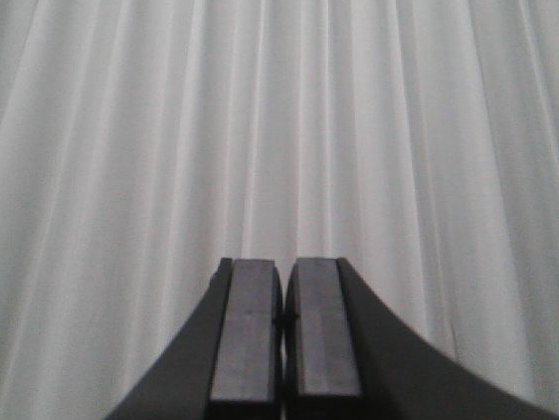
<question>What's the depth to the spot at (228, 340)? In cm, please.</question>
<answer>8.6 centimeters.</answer>
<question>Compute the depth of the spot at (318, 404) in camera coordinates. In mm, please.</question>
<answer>77 millimeters.</answer>
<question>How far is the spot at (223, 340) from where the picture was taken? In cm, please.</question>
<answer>8.6 centimeters.</answer>
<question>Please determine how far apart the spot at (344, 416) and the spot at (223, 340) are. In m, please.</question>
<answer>0.023 meters.</answer>
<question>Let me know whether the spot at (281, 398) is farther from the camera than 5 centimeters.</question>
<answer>Yep.</answer>
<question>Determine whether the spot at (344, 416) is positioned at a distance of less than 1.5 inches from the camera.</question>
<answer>Nope.</answer>
